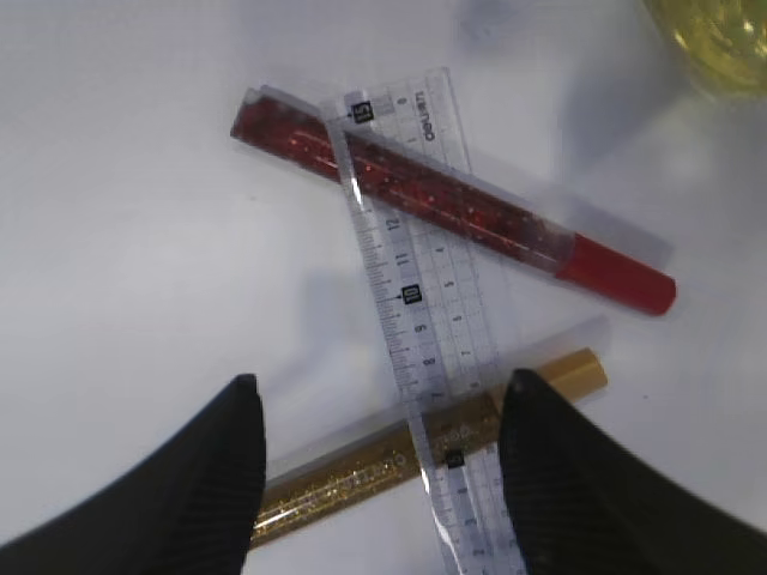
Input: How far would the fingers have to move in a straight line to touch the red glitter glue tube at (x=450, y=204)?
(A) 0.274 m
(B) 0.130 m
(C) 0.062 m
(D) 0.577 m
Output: (C) 0.062 m
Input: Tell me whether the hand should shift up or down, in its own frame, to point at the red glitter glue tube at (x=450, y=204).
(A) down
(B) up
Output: (B) up
